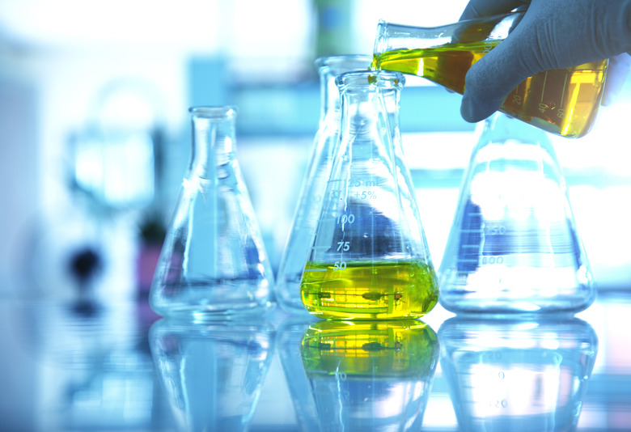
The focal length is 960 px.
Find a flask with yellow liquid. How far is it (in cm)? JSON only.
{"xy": [469, 46], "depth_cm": 47.4}
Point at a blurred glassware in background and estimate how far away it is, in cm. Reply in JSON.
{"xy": [314, 181], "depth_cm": 51.1}
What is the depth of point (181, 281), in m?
0.481
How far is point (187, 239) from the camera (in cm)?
49.2
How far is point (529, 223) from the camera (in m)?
0.466
